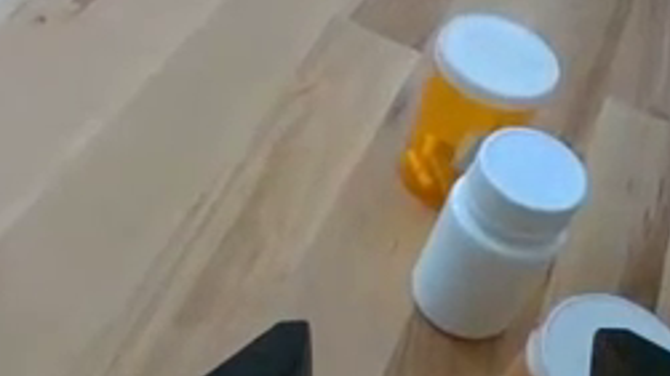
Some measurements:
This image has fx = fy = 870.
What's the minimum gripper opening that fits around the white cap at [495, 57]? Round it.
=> 0.05 m or so.
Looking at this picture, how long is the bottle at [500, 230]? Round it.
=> around 0.08 m
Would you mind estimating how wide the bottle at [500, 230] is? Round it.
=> Around 0.04 m, I'd say.
